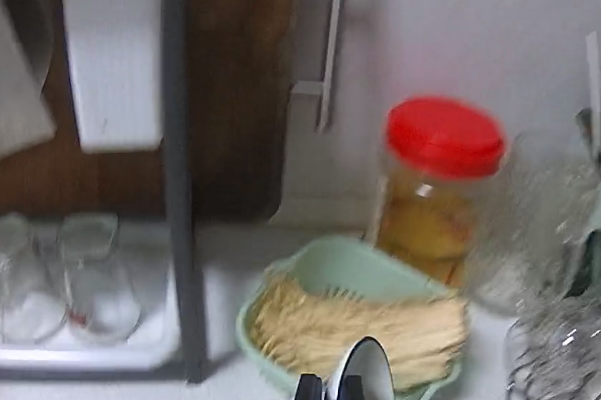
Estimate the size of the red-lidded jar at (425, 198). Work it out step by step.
Actual span ≈ 13.5 cm
Edge pixels: (405, 261), (457, 101)
Span in pixels = √((457 - 405)² + (261 - 101)²) = 168 px
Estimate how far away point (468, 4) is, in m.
0.381
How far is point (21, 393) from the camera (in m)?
0.353
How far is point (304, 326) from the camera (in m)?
0.373
